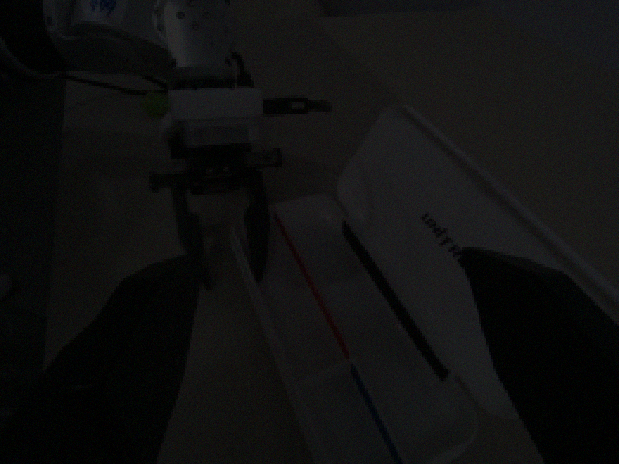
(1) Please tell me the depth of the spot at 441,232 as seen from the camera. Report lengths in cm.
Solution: 23.5 cm
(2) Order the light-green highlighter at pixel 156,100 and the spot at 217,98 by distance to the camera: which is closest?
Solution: The spot at 217,98
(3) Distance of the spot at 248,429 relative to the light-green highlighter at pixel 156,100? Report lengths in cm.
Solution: 34.6 cm
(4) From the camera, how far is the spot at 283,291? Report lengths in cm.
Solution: 26.9 cm
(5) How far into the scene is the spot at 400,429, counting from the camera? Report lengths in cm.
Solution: 20.2 cm
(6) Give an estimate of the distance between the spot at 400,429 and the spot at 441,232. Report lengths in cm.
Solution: 11.5 cm
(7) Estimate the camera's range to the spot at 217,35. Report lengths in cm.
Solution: 24.5 cm
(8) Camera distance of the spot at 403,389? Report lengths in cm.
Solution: 21.8 cm
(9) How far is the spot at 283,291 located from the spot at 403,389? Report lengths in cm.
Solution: 10.1 cm
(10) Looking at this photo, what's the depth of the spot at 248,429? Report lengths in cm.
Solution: 20.3 cm
